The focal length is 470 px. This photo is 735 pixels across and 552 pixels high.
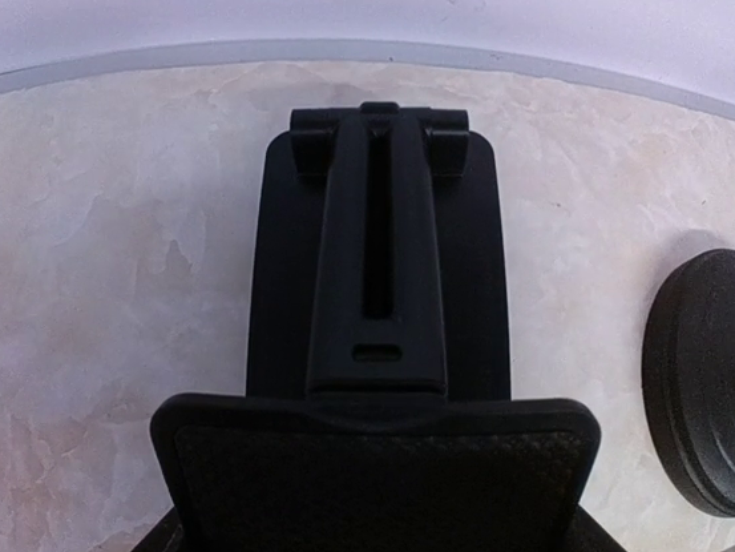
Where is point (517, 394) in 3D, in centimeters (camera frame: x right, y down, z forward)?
(4.7, 3.7, 14.0)

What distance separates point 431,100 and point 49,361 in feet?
0.556

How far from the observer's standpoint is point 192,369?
13.1 centimetres

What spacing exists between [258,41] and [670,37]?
0.716ft

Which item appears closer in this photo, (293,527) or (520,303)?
(293,527)

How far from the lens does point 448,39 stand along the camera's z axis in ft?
0.692

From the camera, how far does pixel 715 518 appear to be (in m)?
0.130

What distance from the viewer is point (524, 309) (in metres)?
0.151

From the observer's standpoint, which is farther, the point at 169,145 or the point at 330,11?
the point at 330,11

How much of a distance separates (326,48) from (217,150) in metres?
0.082

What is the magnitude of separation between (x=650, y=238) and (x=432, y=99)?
10.7cm

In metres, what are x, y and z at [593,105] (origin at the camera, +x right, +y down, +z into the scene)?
(0.106, -0.080, 0.193)

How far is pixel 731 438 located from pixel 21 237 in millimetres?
265

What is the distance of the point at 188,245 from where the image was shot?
0.476 ft

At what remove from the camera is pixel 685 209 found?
0.179 m

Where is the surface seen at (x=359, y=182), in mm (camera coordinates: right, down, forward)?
(-2, -19, 95)

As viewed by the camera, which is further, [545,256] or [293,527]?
[545,256]

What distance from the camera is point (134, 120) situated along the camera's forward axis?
16.1 centimetres

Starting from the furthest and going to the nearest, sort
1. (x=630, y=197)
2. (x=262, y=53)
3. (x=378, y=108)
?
(x=262, y=53) > (x=630, y=197) > (x=378, y=108)

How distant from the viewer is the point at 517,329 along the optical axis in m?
0.148

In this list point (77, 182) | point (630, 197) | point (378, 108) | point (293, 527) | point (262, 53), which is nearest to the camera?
point (293, 527)

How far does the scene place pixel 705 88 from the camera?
23.0 cm

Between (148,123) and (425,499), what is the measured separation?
0.537 feet
